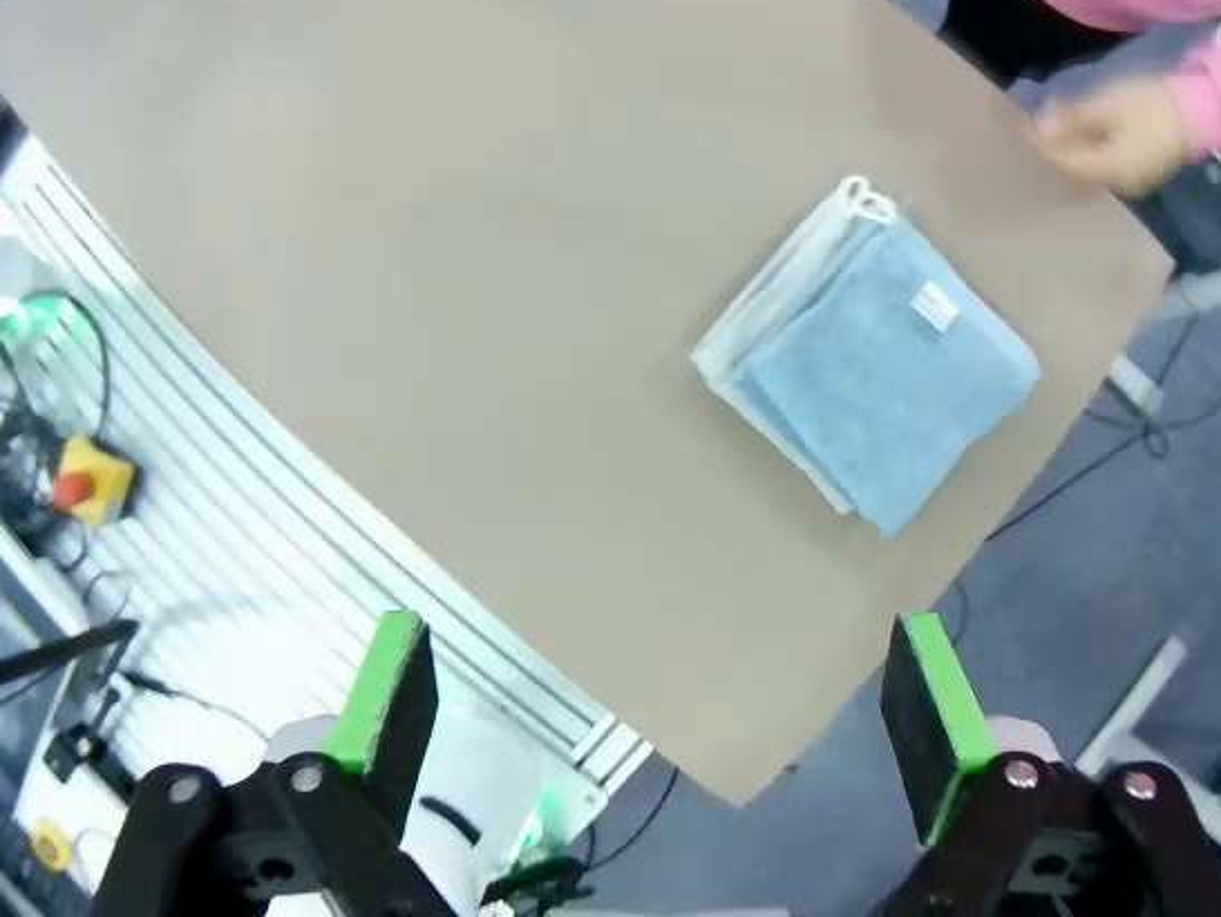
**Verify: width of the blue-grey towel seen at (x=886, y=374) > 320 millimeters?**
No

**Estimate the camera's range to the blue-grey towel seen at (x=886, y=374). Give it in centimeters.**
Somewhere near 57.7 centimeters.

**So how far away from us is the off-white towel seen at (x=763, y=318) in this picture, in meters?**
0.588 meters or so.

